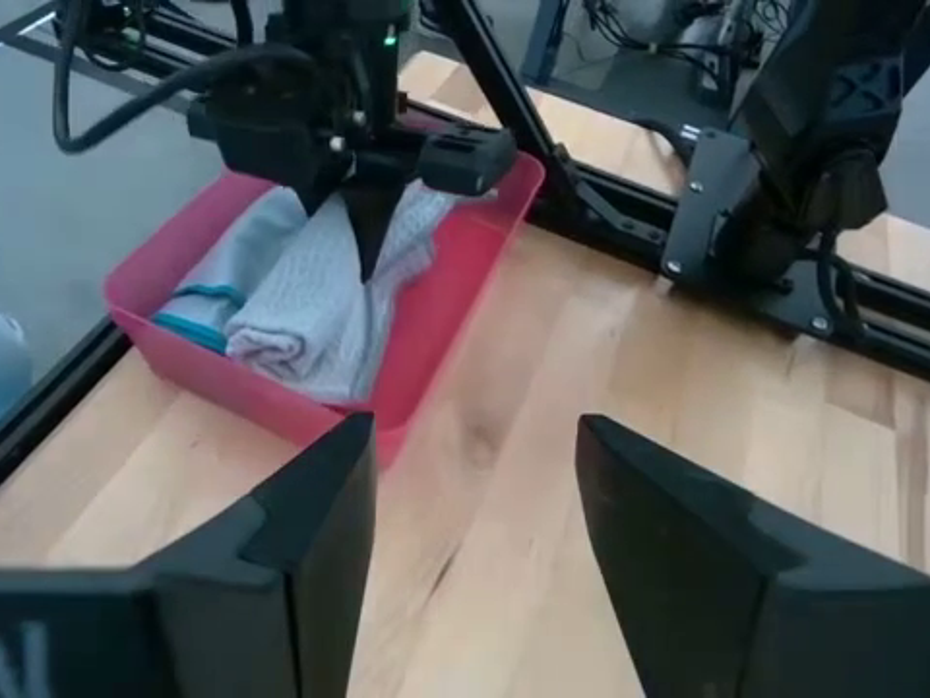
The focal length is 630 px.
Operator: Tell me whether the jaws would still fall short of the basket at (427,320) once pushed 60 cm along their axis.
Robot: no
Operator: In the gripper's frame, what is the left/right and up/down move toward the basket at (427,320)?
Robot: right: 0.2 cm; down: 7.5 cm
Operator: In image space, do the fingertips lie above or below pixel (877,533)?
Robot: above
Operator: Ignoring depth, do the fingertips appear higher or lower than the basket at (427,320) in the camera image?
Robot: lower
